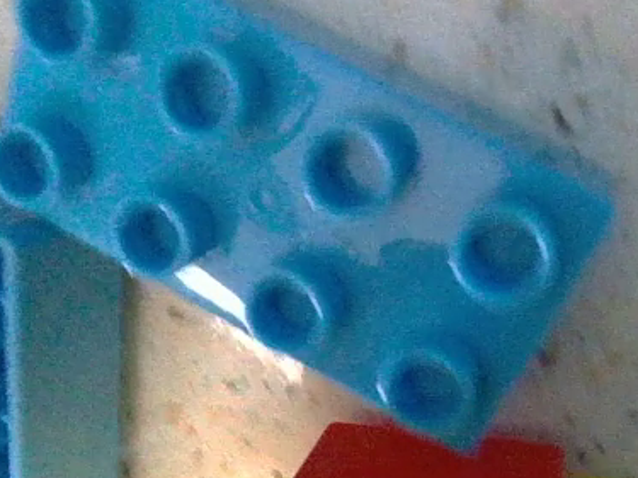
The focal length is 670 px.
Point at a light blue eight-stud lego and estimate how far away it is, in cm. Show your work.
Position in the image: (388, 237)
Endpoints: (19, 50), (550, 323)
Span in the image = √((550 − 19)² + (323 − 50)²) = 597 px
Real span ≈ 6.2 cm
Depth = focal length × real span / span in the image = 670 × 6.2 / 597 = 7.0 cm
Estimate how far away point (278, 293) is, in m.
0.070
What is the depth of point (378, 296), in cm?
6.8
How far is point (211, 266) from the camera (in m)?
0.071
